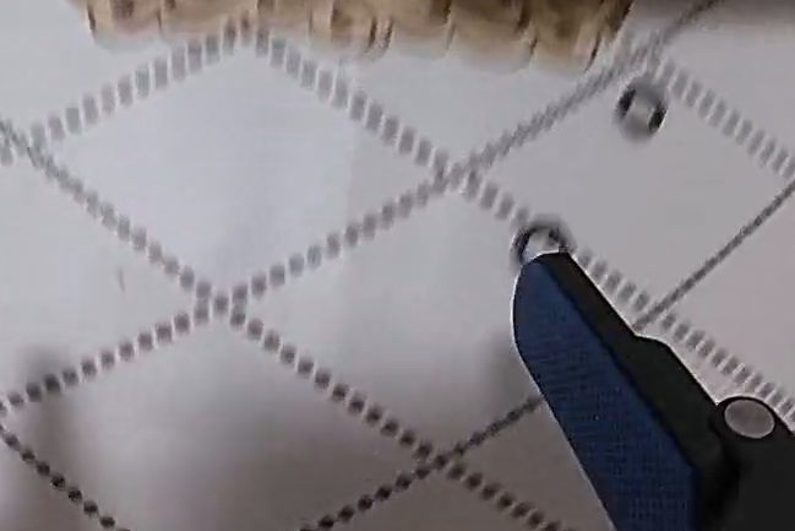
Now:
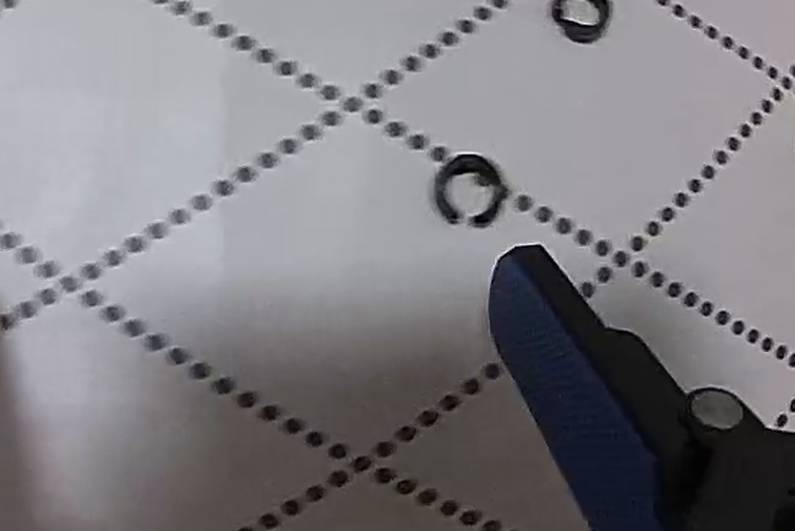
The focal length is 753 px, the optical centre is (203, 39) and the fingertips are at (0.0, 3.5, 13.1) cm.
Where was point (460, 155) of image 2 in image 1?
[536, 220]
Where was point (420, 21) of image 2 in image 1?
[515, 108]
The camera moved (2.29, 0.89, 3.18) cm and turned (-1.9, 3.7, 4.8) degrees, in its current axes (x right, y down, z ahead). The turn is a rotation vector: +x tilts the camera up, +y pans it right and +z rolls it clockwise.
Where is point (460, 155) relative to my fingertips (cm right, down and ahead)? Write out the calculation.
Same point in image 1: (536, 220)
Lens distortion: too large to triangulate
Estimated depth: about 13.9 cm
Right of the camera: about 5.0 cm
Down from the camera: about 2.3 cm
From the fingertips = (right, down, depth) - fingertips = (5.0, 2.3, 13.9) - (0.0, 3.5, 13.1) = (5.0, -1.2, 0.8) cm
Would closing now pinch that exact spot? no
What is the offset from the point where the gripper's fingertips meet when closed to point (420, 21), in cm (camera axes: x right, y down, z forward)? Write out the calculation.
Same point in image 1: (515, 108)
Lens distortion: too large to triangulate
Estimated depth: about 15.0 cm
Right of the camera: about 4.5 cm
Down from the camera: about -0.4 cm
From the fingertips = (right, down, depth) - fingertips = (4.5, -0.4, 15.0) - (0.0, 3.5, 13.1) = (4.5, -3.9, 1.9) cm
Would closing now pinch that exact spot? no
